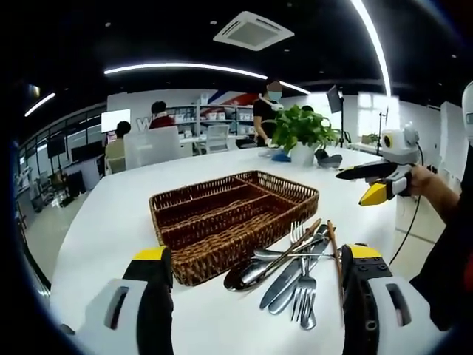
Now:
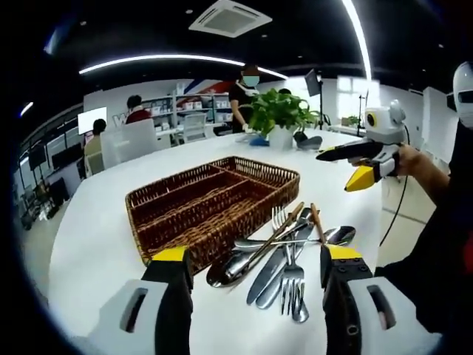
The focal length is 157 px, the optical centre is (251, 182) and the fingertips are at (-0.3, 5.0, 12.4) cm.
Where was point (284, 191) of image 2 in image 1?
[304, 207]
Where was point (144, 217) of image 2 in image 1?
[166, 220]
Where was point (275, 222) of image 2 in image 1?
[293, 235]
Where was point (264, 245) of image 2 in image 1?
[281, 256]
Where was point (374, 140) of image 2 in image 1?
[389, 161]
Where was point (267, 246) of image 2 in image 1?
[284, 257]
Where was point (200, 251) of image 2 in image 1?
[221, 256]
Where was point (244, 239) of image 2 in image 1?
[263, 249]
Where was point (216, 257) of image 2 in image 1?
[235, 263]
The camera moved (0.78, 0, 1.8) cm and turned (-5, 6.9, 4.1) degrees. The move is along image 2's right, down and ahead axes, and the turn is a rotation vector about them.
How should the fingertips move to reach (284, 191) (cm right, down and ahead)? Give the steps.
In image 1: (304, 207)
Lens distortion: small
Corrected for the turn = (304, 207) rotated by (5, -6.9, -4.1) degrees = (284, 190)
Disparity in y = 190 - 191 = -1 px, too small to triangulate
Depth ≈ 30.7 cm
Right of the camera ≈ 6.7 cm
Down from the camera ≈ 1.9 cm
Offset = (right, down, depth) - fingertips = (6.7, 1.9, 30.7) - (-0.3, 5.0, 12.4) = (7.0, -3.1, 18.3) cm
Between the fingers? no
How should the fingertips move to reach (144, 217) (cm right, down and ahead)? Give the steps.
In image 1: (166, 220)
Lens distortion: too large to triangulate
Depth ≈ 26.0 cm
Right of the camera ≈ -21.9 cm
Down from the camera ≈ 7.3 cm
Offset = (right, down, depth) - fingertips = (-21.9, 7.3, 26.0) - (-0.3, 5.0, 12.4) = (-21.6, 2.3, 13.6) cm
Between the fingers? no
